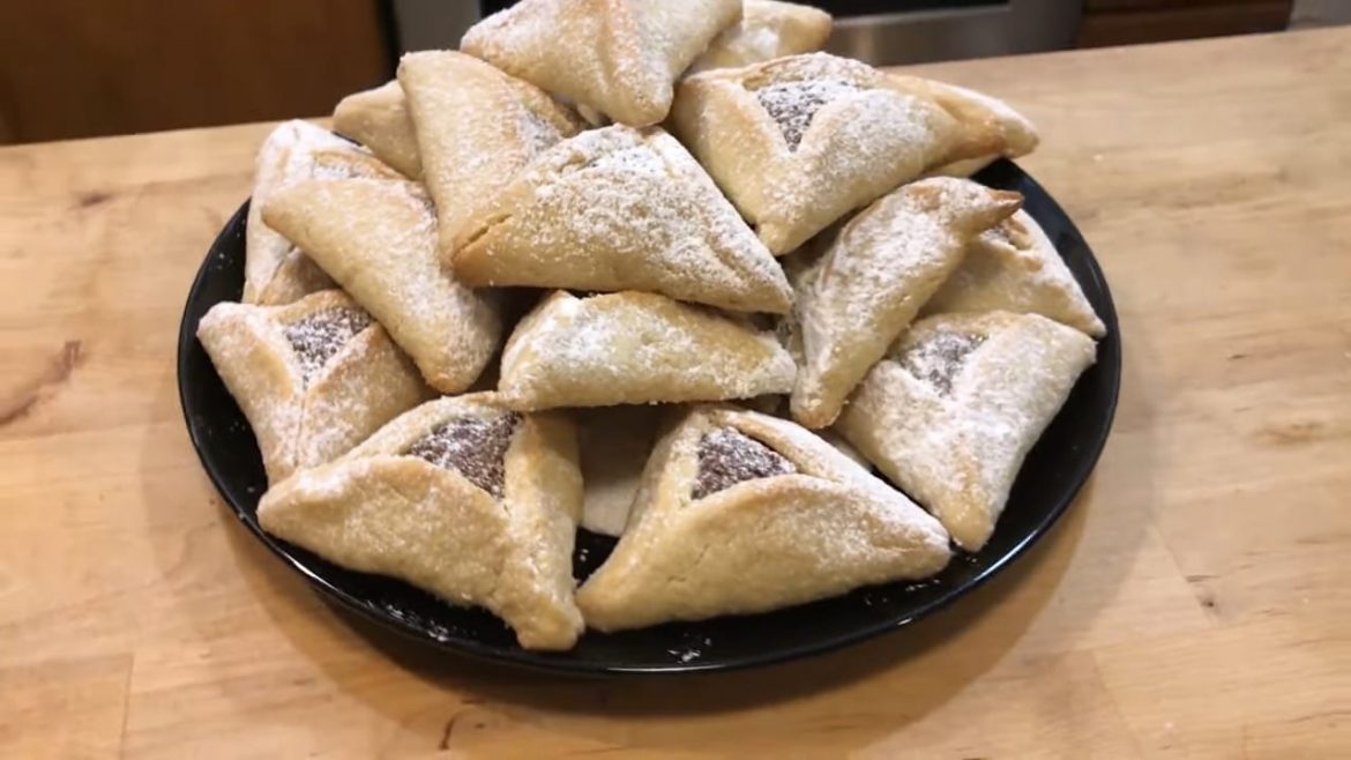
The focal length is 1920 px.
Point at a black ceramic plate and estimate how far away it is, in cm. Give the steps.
Pixel: (672, 641)
Endpoints: (239, 513), (1070, 499)
Apparent span = sqrt((1070 - 239)^2 + (513 - 499)^2) = 831 px
Actual span ≈ 24.3 cm
Distance from the camera = focal length * actual span / apparent span = 1920 * 24.3 / 831 = 56.1 cm
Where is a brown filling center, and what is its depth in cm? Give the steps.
Pixel: (470, 449)
Endpoints: (410, 446), (506, 451)
Apparent span = sqrt((506 - 410)^2 + (451 - 446)^2) = 96 px
Actual span ≈ 2.8 cm
Distance from the camera = focal length * actual span / apparent span = 1920 * 2.8 / 96 = 56.0 cm
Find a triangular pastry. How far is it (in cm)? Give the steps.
Pixel: (753, 527)
Endpoints: (577, 591), (923, 509)
Apparent span = sqrt((923 - 577)^2 + (591 - 509)^2) = 356 px
Actual span ≈ 10.2 cm
Distance from the camera = focal length * actual span / apparent span = 1920 * 10.2 / 356 = 55.0 cm
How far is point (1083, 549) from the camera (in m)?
0.608
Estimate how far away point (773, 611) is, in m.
0.555
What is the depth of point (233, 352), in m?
0.606
